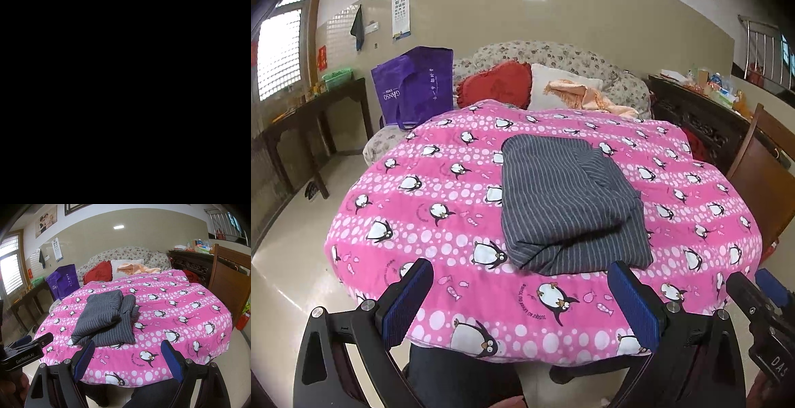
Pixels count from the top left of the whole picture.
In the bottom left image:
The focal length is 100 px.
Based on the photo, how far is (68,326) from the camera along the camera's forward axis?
0.430m

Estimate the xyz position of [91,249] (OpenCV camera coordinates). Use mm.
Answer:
(-602, -1116, 1285)

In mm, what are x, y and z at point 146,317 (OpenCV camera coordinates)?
(88, 9, 412)

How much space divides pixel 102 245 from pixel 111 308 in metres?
1.449

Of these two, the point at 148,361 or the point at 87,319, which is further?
the point at 87,319

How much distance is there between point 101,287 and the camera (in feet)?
2.270

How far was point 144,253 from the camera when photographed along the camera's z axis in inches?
42.40

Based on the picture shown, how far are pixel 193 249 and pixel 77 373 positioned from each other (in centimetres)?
150.0

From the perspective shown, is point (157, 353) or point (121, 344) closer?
point (157, 353)

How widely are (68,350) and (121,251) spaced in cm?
127.5

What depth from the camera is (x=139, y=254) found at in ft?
3.562

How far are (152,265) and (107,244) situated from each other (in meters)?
0.835

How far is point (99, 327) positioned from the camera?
0.303 meters

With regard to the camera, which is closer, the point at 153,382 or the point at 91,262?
the point at 153,382

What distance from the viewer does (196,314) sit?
1.116 feet

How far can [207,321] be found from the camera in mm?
292

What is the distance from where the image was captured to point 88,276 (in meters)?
1.101
